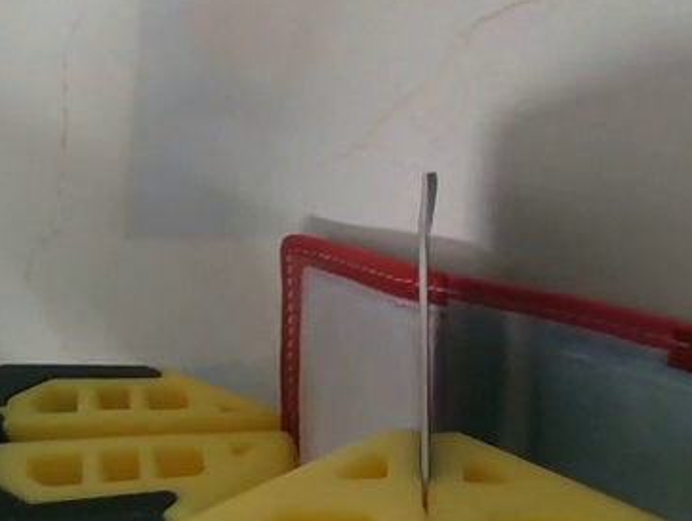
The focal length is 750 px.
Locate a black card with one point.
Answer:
(426, 317)

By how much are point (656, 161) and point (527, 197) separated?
25mm

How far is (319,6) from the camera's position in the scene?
173 millimetres

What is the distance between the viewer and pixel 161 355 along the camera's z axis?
0.848 ft

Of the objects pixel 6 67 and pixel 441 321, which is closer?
pixel 441 321

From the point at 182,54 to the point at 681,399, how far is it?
18.8 cm

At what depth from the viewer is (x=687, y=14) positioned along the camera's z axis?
98mm

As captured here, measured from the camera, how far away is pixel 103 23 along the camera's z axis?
0.979 feet

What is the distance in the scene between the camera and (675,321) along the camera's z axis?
0.101 metres

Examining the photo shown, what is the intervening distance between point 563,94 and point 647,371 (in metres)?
0.045

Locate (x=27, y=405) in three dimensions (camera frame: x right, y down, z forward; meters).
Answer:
(-0.069, 0.031, 0.174)

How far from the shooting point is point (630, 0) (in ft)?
0.344

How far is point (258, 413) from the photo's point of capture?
185 millimetres

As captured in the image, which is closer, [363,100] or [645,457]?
[645,457]

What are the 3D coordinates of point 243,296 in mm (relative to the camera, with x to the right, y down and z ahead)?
(-27, 9, 208)

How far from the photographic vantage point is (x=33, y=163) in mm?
391

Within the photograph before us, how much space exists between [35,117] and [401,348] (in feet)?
0.999

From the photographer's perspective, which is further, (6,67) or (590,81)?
(6,67)
